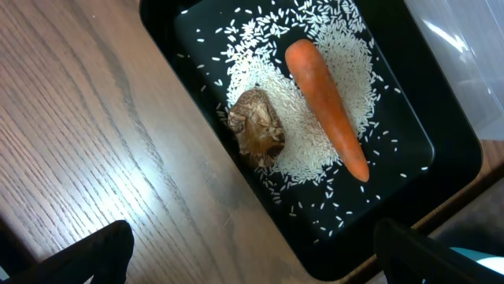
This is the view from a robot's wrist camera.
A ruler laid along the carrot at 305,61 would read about 136 millimeters.
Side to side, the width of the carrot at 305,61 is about 24 millimeters.
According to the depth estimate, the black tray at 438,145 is 253 millimeters from the camera.
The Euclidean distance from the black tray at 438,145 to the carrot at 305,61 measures 164 millimeters.
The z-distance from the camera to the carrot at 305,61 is 208 millimeters.
